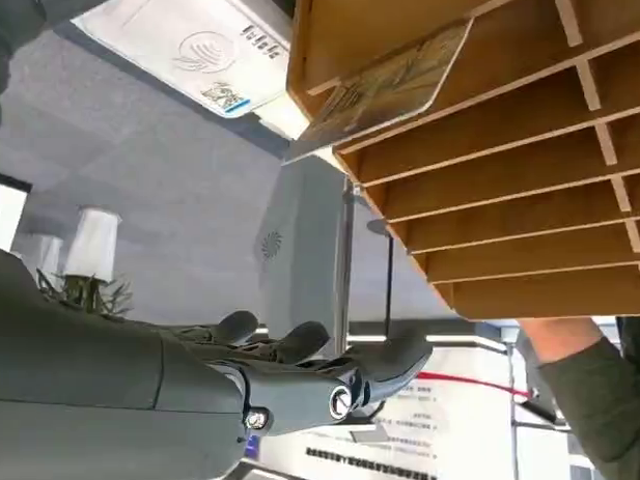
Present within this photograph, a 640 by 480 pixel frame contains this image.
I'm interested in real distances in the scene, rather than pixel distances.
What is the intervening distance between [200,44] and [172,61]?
0.023 metres

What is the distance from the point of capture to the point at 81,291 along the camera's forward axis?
2.610 metres

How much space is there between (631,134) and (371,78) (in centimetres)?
10.1

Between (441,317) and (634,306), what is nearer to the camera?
(634,306)

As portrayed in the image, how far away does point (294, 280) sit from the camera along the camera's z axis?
1.342m

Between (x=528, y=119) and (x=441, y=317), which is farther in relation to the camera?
(x=441, y=317)

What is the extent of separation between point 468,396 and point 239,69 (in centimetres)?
547.3

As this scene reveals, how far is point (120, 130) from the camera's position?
5.967 ft

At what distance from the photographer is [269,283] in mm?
1420

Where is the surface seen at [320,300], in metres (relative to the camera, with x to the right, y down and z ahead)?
(-0.002, 0.186, 1.396)

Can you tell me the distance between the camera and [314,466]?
6013 millimetres

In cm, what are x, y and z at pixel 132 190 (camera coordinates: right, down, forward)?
(-104.2, -27.6, 242.9)

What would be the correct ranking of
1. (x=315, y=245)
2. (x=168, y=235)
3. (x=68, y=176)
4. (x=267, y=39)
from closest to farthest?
1. (x=267, y=39)
2. (x=315, y=245)
3. (x=68, y=176)
4. (x=168, y=235)

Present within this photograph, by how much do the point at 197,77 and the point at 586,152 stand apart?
0.636 feet

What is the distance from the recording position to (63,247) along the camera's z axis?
3.486 metres

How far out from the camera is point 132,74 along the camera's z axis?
1.476 m

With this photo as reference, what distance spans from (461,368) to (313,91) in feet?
18.239

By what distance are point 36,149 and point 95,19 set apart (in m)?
2.237

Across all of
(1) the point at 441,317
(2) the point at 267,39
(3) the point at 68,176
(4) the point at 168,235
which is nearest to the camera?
(2) the point at 267,39

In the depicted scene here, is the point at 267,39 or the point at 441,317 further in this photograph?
the point at 441,317

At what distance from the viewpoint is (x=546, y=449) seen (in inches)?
225.69

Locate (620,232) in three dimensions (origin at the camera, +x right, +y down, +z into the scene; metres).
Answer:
(0.137, -0.003, 0.211)

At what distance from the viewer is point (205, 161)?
2029 mm
